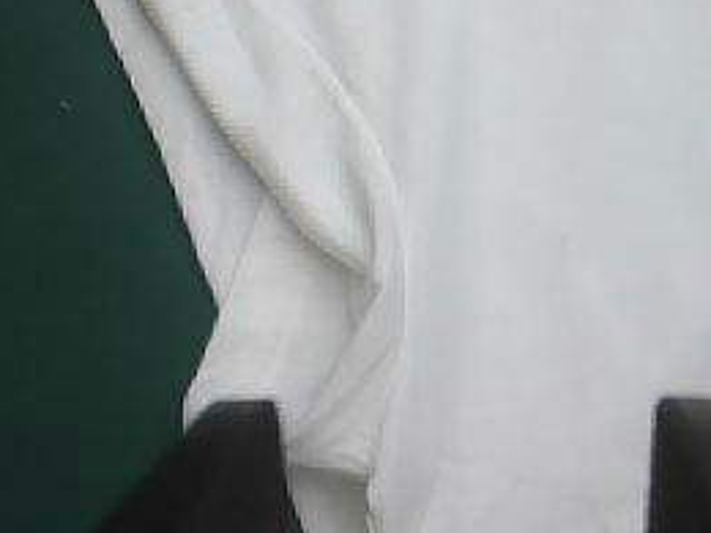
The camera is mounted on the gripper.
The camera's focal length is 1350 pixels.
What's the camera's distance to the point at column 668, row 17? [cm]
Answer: Roughly 44.9 cm
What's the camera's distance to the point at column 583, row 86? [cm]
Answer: Roughly 44.3 cm
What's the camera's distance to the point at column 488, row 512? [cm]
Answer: Roughly 40.6 cm
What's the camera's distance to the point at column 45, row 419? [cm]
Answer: Roughly 42.5 cm
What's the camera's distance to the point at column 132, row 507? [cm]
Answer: Roughly 9.9 cm
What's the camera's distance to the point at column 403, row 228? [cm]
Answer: Roughly 43.0 cm
